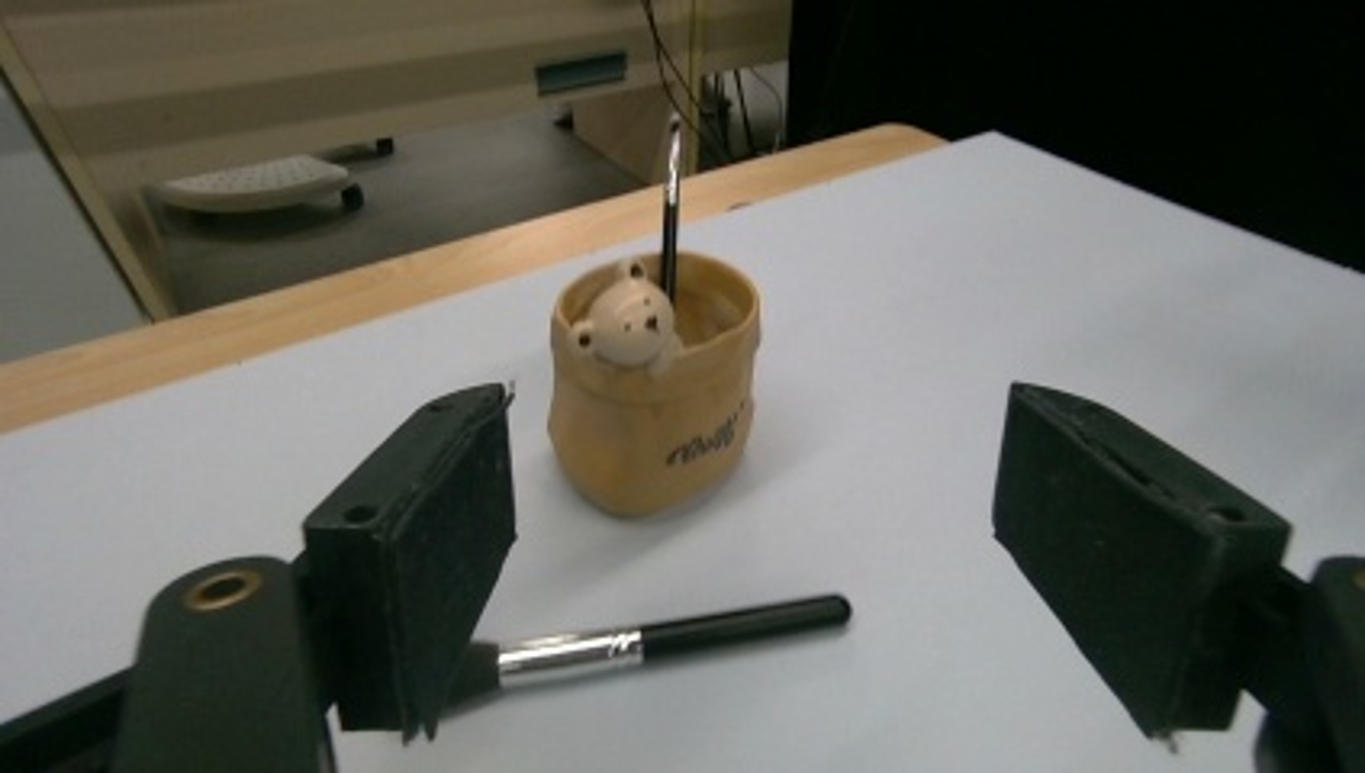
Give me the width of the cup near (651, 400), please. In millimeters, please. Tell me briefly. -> To fit around the cup near (651, 400), the fingers should spread 74 millimetres.
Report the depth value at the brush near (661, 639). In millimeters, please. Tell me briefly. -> The distance between the lens and the brush near (661, 639) is 228 millimetres.
